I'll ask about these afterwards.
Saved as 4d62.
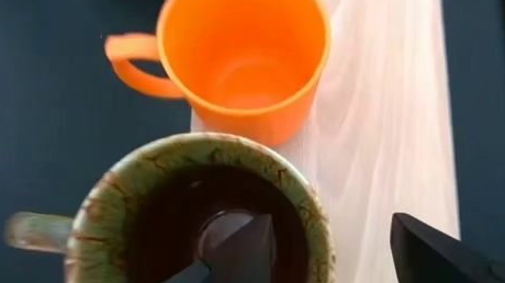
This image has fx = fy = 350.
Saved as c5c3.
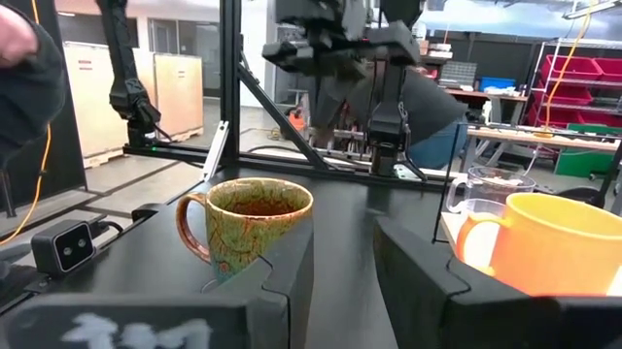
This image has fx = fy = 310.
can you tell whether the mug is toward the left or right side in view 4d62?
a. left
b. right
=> a
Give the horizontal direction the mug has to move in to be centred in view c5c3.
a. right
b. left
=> b
